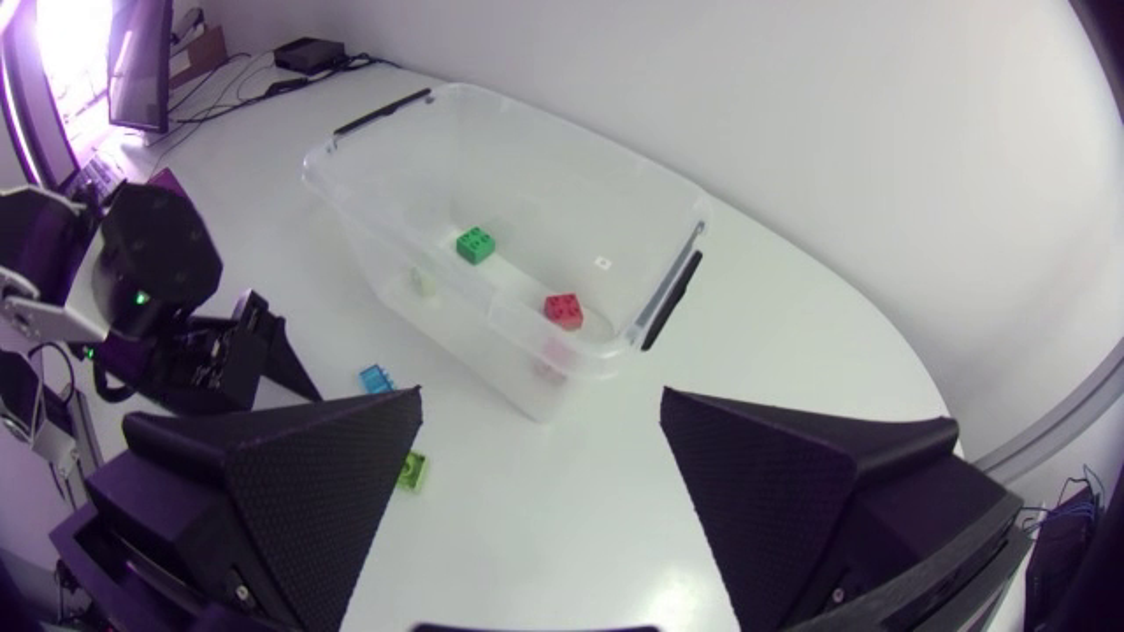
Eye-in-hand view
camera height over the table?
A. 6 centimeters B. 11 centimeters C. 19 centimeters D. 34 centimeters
D

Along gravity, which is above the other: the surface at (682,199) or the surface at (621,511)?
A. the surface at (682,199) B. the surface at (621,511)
A

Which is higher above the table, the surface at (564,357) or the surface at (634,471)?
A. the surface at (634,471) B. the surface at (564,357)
B

